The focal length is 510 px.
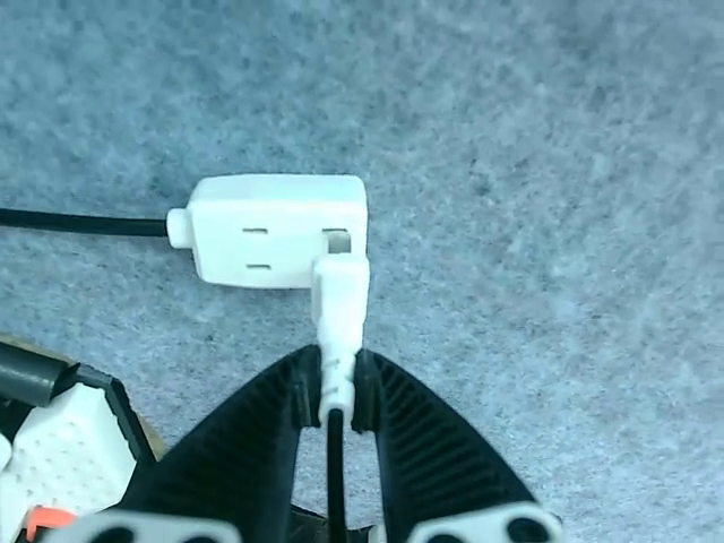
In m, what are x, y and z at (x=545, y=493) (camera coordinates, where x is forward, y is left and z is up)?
(0.256, -0.085, -0.111)

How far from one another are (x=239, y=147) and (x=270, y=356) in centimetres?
8.1

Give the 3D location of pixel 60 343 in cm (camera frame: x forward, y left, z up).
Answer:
(18.2, 11.2, -2.5)

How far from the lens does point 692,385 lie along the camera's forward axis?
0.718 ft

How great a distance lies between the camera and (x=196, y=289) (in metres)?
0.172

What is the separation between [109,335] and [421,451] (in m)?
0.134

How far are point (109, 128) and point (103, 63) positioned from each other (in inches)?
0.67

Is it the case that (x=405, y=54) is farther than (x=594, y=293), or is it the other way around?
(x=594, y=293)

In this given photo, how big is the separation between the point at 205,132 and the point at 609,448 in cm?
22.0

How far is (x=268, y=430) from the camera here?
0.320ft

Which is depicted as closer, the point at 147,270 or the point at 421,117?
the point at 421,117

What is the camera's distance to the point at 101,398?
19.4cm

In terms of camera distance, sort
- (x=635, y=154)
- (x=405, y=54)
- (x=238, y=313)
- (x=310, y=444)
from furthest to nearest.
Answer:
1. (x=310, y=444)
2. (x=238, y=313)
3. (x=635, y=154)
4. (x=405, y=54)

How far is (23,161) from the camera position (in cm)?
14.4

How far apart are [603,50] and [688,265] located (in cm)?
8.7

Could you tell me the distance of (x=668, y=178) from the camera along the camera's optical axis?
16.0 centimetres

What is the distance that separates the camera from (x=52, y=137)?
0.461 feet

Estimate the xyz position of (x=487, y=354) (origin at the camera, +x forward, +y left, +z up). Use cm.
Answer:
(19.9, -4.4, -3.2)

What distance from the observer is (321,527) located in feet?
0.827

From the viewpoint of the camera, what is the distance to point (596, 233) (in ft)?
0.558

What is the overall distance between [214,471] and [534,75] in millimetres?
124

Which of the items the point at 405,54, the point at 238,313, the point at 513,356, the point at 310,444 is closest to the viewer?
the point at 405,54

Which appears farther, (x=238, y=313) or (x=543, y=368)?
(x=543, y=368)
